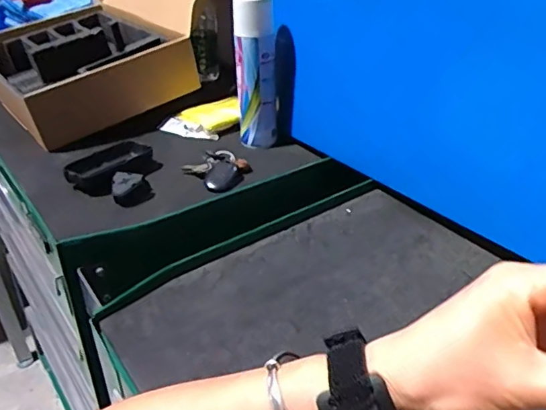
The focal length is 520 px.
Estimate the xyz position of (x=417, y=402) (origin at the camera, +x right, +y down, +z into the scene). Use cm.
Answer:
(6.8, 9.3, 24.4)

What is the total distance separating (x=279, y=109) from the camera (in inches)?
28.35

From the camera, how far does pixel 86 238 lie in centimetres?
52.8

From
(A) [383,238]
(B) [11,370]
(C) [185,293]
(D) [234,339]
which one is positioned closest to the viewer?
(D) [234,339]

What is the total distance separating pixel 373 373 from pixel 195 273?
0.27 m

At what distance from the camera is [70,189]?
2.147 ft

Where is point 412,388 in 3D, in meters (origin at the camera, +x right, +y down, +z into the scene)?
(0.065, 0.086, 0.244)

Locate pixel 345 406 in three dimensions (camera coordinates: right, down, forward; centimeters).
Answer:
(3.5, 9.8, 25.3)

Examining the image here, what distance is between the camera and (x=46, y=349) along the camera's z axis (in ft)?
4.47

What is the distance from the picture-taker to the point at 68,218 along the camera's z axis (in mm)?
630

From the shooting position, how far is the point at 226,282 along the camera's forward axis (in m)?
0.48

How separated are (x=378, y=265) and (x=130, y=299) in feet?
0.76

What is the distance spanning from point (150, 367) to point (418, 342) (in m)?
0.23

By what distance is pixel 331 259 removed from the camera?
0.51 metres

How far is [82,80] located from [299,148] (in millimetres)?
333

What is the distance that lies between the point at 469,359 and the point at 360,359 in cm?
5.4

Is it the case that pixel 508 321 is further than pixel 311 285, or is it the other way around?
pixel 311 285

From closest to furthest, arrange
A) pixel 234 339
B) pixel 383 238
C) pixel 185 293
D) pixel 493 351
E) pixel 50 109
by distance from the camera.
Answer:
1. pixel 493 351
2. pixel 234 339
3. pixel 185 293
4. pixel 383 238
5. pixel 50 109

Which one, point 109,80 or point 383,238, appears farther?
point 109,80

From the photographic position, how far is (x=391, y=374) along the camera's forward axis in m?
0.25

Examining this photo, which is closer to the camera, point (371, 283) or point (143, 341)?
point (143, 341)

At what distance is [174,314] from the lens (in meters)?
0.44

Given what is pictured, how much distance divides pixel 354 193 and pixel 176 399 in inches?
14.40
